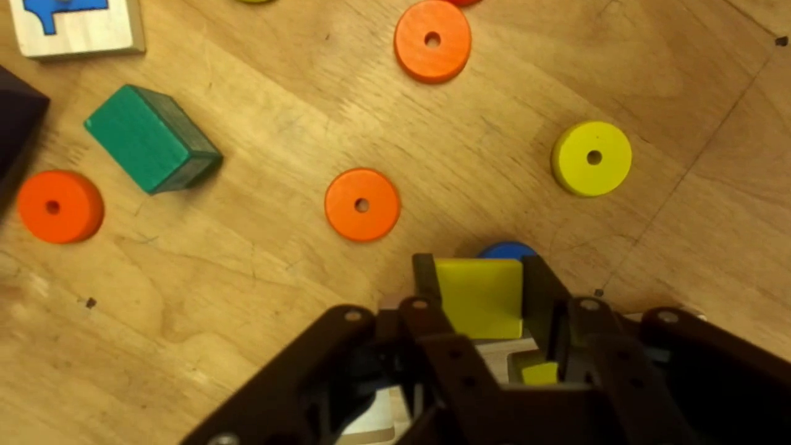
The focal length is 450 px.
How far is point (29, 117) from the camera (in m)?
0.221
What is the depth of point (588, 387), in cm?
9.7
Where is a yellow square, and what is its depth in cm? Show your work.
Pixel: (478, 299)
Edges: (478, 259), (478, 340)
Size in the image = 340 − 259 = 81 px
True size ≈ 3.1 cm
Depth = focal length × true size / size in the image = 450 × 3.1 / 81 = 17.2 cm
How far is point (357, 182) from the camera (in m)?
0.221
